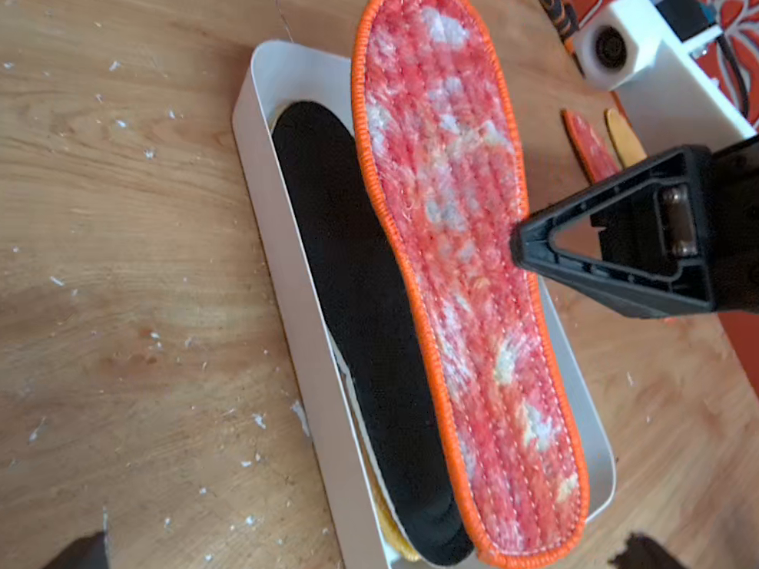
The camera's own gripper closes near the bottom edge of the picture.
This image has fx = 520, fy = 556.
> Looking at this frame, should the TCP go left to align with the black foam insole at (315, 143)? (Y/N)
Y
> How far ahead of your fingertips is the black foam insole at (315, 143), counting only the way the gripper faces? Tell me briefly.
22.3 centimeters in the pointing direction.
